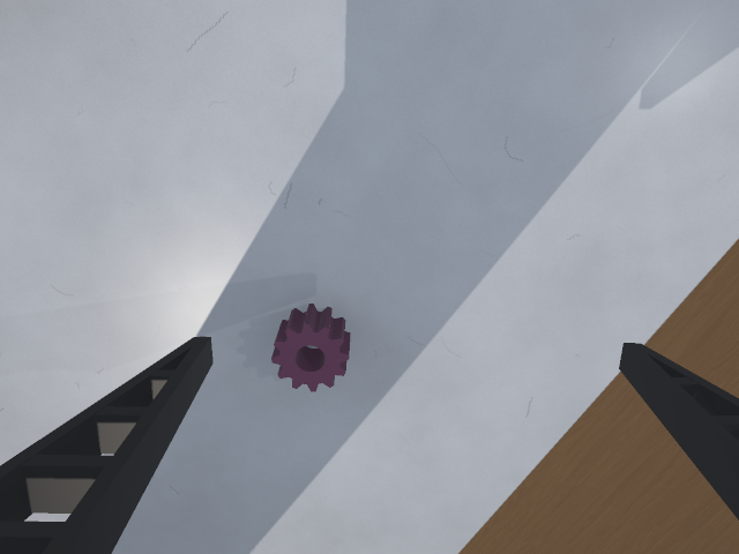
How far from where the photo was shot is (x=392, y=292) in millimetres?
259

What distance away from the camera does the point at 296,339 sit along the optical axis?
0.24 metres

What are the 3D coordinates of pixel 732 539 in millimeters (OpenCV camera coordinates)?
(804, 581, 1252)

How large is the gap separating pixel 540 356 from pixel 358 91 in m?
0.15

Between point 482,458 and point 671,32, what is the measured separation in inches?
8.32

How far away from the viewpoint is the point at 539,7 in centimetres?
21.4

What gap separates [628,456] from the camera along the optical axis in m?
1.17

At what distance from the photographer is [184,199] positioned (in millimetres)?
242

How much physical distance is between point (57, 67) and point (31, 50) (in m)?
0.01

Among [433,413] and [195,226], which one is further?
[433,413]

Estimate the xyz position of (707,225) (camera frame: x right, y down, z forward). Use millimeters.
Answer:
(147, -22, 246)

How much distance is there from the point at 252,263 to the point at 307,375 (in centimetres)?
5.6

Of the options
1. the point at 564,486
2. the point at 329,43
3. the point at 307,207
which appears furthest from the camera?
the point at 564,486

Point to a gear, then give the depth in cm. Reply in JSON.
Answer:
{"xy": [308, 358], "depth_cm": 26.0}

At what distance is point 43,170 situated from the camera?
238 mm

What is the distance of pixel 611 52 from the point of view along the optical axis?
0.723 ft

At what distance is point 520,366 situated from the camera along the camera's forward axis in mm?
273

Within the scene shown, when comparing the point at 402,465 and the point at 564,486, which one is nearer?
the point at 402,465
